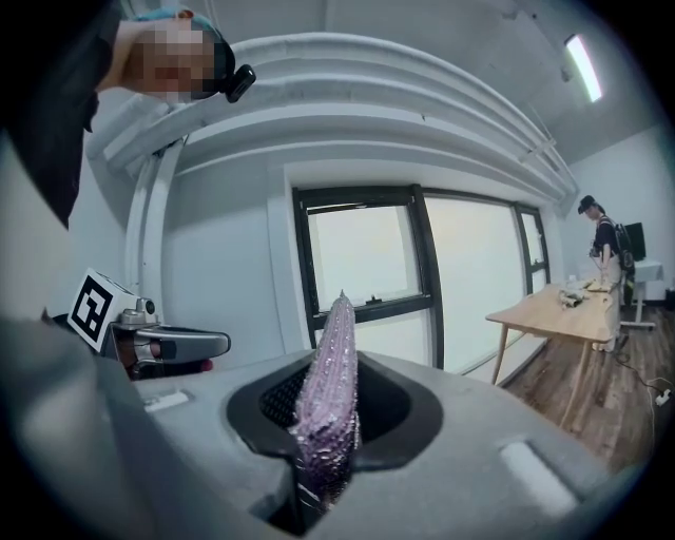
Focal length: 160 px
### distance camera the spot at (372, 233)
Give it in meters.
Roughly 1.133 meters.

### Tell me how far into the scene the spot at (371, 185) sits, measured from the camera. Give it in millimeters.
Roughly 1075 millimeters.

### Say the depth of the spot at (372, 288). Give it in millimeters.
Roughly 1123 millimeters.

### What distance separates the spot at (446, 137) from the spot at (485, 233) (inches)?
Roughly 40.5 inches.

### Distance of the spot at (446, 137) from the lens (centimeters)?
Roughly 80.8 centimeters.

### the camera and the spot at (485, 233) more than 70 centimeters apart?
Yes.

